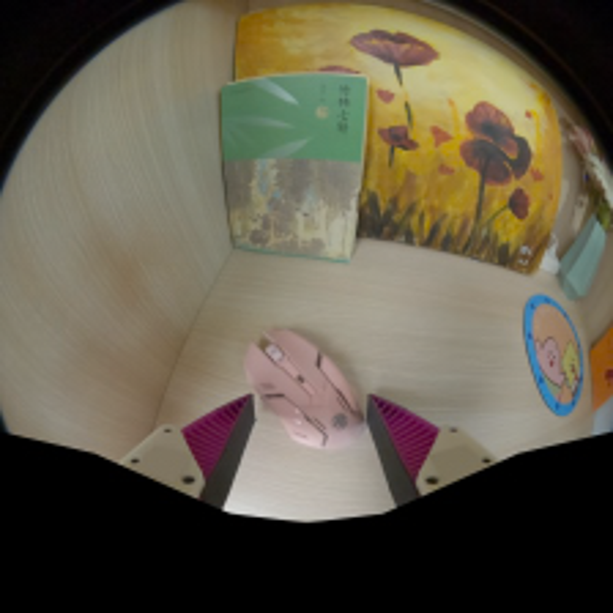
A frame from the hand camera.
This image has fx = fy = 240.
Pixel x=173, y=354 is more remote from the camera than pixel x=340, y=431 by 66 millimetres.
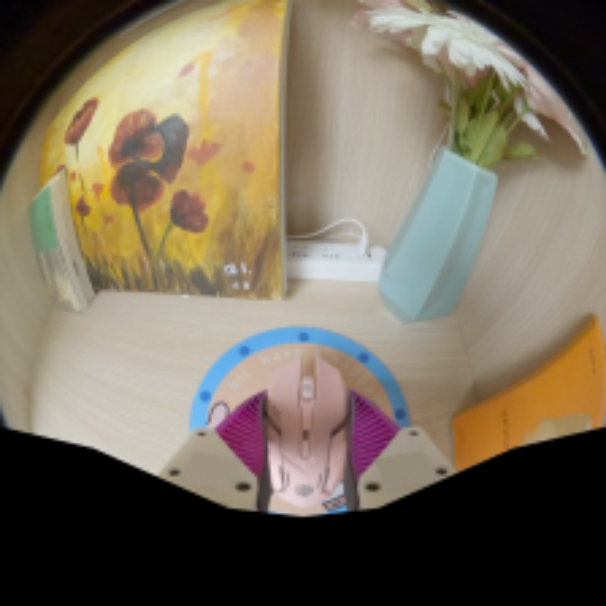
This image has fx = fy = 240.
Pixel x=293, y=220 is more remote from the camera than pixel x=255, y=182 by 130 millimetres.
